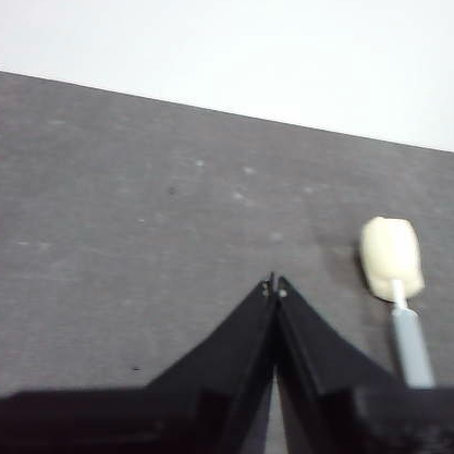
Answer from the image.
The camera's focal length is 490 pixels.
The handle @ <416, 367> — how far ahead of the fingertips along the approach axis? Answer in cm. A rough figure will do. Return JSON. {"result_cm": 20}
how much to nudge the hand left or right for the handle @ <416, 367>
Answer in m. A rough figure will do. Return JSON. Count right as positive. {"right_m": 0.11}
